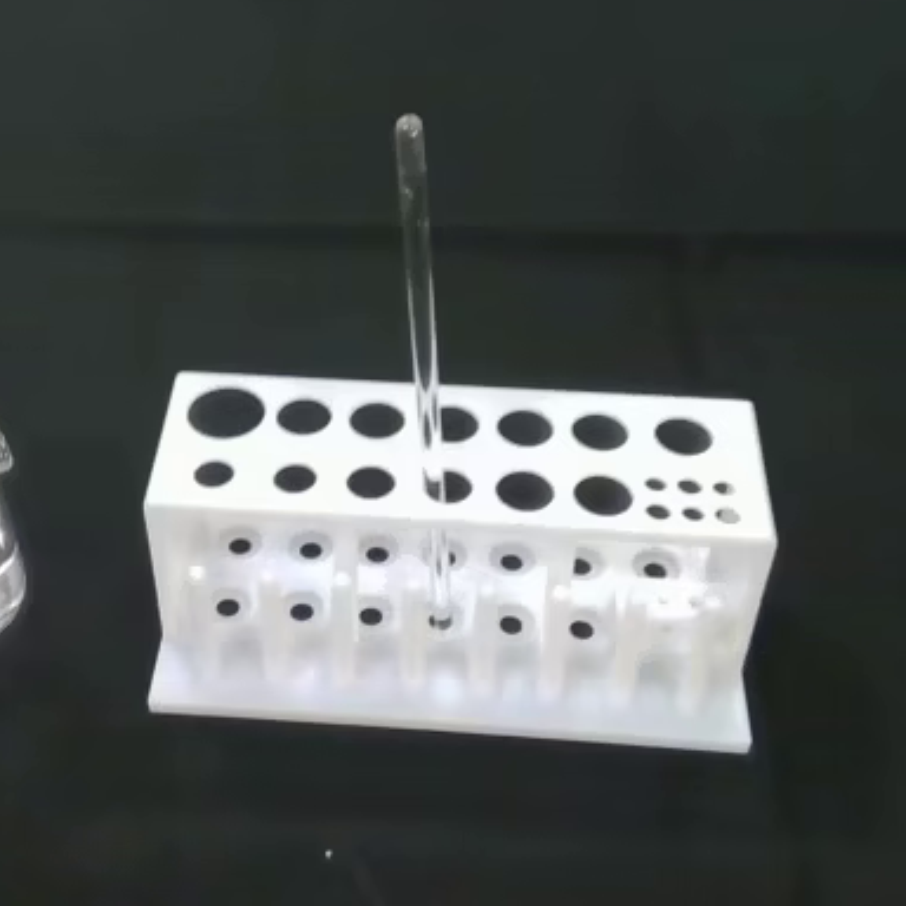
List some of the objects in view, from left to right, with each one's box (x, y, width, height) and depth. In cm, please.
1. white test tube rack: [146, 373, 630, 377]; 53.1 cm
2. glass stirring rod: [394, 116, 59, 514]; 42.4 cm

